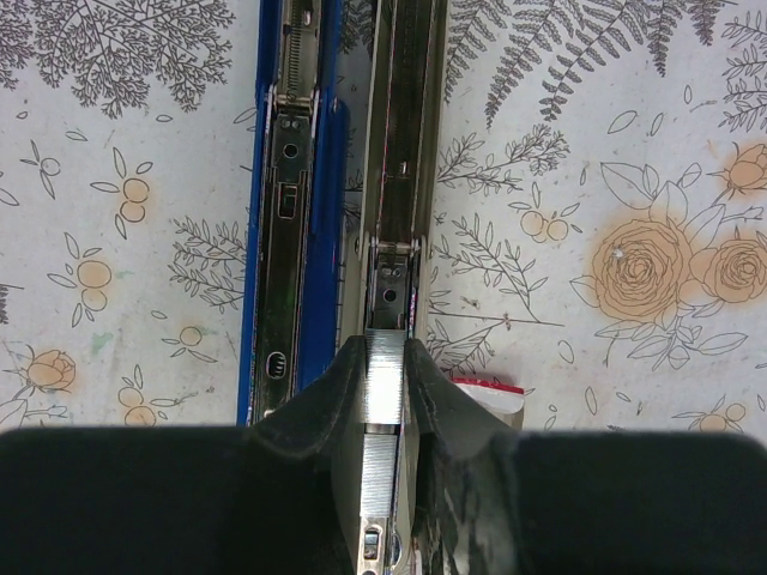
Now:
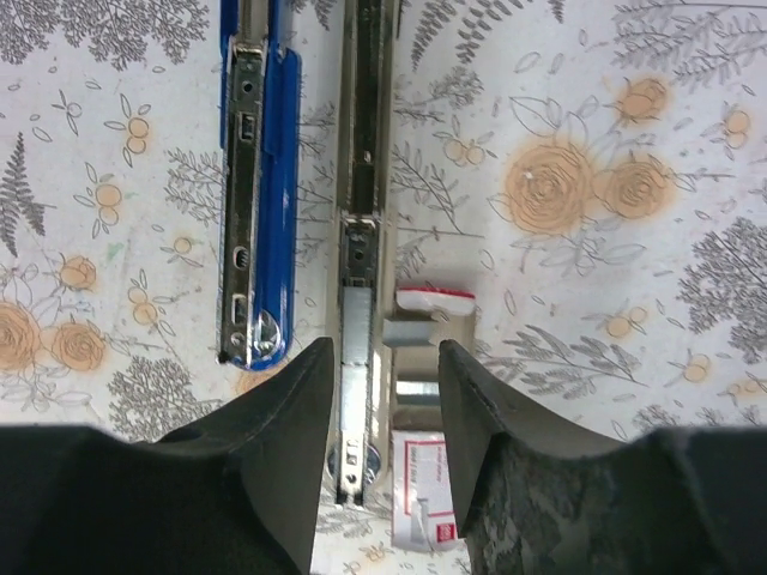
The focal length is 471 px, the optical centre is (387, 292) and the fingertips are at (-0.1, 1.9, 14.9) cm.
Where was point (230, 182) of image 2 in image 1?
[264, 270]
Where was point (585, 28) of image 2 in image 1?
[691, 83]
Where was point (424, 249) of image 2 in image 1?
[493, 340]
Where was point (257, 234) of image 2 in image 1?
[297, 335]
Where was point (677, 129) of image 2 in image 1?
out of view
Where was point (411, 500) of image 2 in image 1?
out of view
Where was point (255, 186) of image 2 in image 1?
[299, 278]
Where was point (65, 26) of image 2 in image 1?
[40, 61]
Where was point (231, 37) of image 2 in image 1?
[272, 87]
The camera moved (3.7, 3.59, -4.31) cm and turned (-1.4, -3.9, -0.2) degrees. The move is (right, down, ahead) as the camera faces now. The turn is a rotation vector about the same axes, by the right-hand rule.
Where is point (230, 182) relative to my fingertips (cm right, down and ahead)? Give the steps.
In image 1: (264, 270)
Lens distortion: small
With the camera's turn undone = (264, 270) rotated by (1.4, 3.9, 0.2) degrees = (298, 259)
Shift in y = 259 - 182 = 77 px
Pixels from centre = 259 - 292 = -33 px
Depth = (focal length × move down - pixels from centre × move ahead) / shift = (471 × 3.59 - (-33) × (-4.31)) / 77 = (1690.89 - 142.23) / 77 = 1548.66 / 77 = 20.1 cm
Right of the camera = (x - centre x) × depth / focal length = (230 - 387) × 20.1 / 471 = -6.7 cm
Down from the camera = (y - centre y) × depth / focal length = (182 - 292) × 20.1 / 471 = -4.7 cm
Offset = (right, down, depth) - fingertips = (-6.7, -4.7, 20.1) - (-0.1, 1.9, 14.9) = (-6.6, -6.6, 5.2) cm
If I closed now, would that point be between the fingertips? no
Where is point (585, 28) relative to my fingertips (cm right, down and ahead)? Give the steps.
In image 1: (691, 83)
Lens distortion: small
With the camera's turn undone = (691, 83) rotated by (1.4, 3.9, 0.2) degrees = (743, 60)
Shift in x = 743 - 585 = 158 px
Pixels from centre = 743 - 387 = 356 px
Depth = (focal length × move right - pixels from centre × move ahead) / shift = (471 × 3.7 - 356 × (-4.31)) / 158 = (1742.7 - (-1534.36)) / 158 = 3277.06 / 158 = 20.7 cm
Right of the camera ≈ 8.8 cm
Down from the camera ≈ -11.8 cm
Offset = (right, down, depth) - fingertips = (8.8, -11.8, 20.7) - (-0.1, 1.9, 14.9) = (8.9, -13.7, 5.8) cm
If I closed now, would that point be between the fingertips? no
